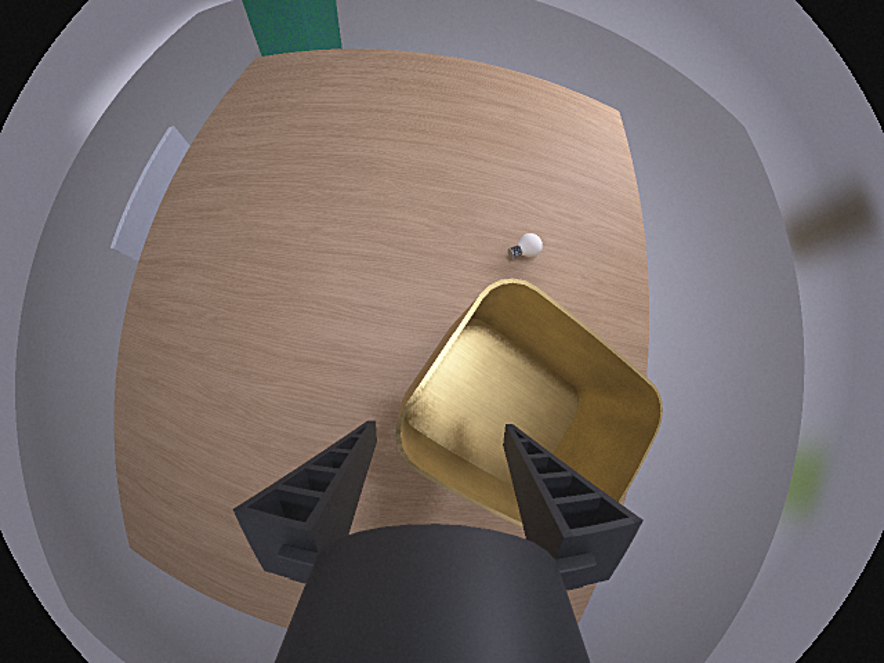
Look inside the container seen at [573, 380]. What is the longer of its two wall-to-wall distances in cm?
19.4
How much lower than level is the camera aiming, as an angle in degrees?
80
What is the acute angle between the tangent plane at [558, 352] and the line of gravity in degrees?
0
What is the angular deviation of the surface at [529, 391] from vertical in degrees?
90
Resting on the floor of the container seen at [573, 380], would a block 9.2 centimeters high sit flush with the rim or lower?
Yes.
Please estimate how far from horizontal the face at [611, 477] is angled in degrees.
90
